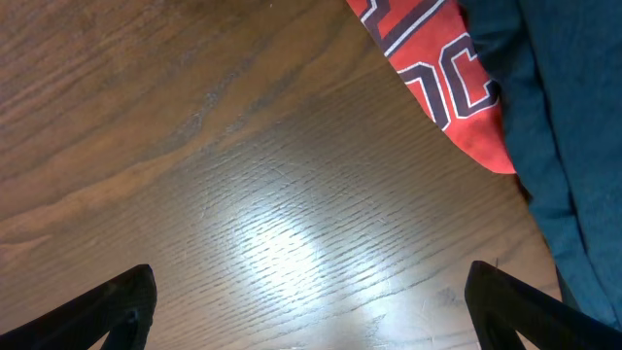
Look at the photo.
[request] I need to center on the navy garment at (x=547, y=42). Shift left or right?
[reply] right
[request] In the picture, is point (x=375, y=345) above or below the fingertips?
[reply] below
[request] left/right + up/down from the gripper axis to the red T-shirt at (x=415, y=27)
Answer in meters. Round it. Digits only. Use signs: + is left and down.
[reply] -0.06, -0.07
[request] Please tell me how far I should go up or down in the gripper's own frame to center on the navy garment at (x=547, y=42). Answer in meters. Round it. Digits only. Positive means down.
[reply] -0.07
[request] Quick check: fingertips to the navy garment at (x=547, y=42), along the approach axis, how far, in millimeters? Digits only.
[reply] 98
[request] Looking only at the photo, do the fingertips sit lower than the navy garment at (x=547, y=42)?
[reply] yes
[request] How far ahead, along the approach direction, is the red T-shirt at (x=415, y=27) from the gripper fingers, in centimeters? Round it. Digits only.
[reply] 13
